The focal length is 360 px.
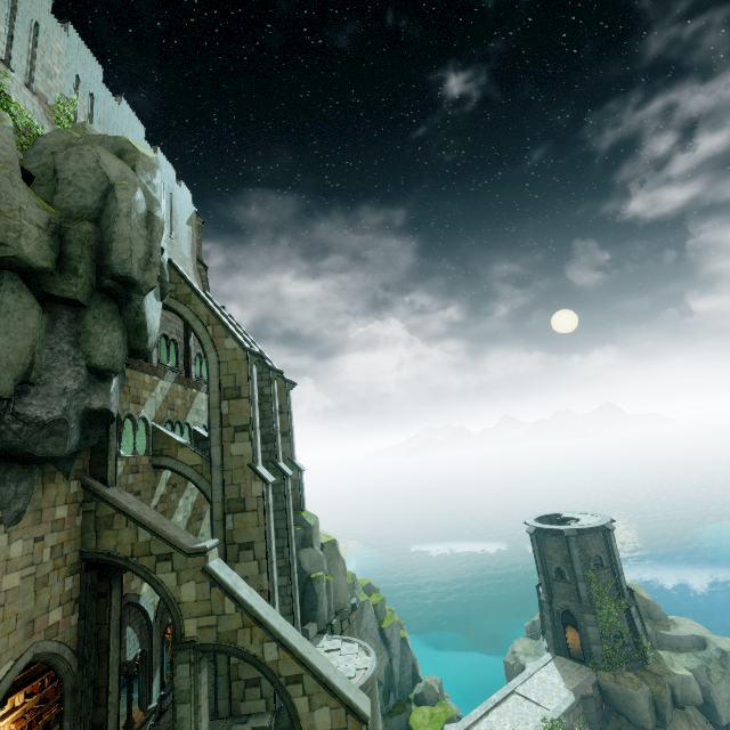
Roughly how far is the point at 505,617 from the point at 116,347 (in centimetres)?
6558

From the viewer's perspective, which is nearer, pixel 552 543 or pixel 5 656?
pixel 5 656

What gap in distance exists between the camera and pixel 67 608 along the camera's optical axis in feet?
39.7

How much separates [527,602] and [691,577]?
30.0m

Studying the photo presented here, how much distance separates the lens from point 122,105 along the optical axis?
21.3 metres

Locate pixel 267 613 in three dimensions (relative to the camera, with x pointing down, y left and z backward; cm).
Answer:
(858, 337, -1262)

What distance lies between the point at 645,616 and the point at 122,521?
4148 centimetres

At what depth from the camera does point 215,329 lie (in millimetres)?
19031

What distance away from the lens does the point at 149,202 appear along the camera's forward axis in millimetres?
13891

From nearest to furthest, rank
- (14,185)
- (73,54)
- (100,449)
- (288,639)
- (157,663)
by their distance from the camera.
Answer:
(14,185)
(288,639)
(100,449)
(157,663)
(73,54)

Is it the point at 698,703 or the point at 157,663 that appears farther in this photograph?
the point at 698,703

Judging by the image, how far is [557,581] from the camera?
30.3 m

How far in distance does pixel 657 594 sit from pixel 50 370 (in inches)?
3689

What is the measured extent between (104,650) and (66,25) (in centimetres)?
2705

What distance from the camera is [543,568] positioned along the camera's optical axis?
31328 mm

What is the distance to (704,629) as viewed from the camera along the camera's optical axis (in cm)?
3059

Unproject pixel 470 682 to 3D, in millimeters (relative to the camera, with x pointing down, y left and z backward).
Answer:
(33616, -11165, -38625)

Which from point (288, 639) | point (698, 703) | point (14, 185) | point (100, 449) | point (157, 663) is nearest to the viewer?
point (14, 185)

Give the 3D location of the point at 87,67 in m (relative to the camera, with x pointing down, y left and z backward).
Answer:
(-15.07, 14.09, -18.52)

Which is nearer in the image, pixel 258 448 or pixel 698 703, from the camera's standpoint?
pixel 258 448

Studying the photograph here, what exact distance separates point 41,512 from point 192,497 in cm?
999

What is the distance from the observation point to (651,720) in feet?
80.6

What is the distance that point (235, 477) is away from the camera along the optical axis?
685 inches
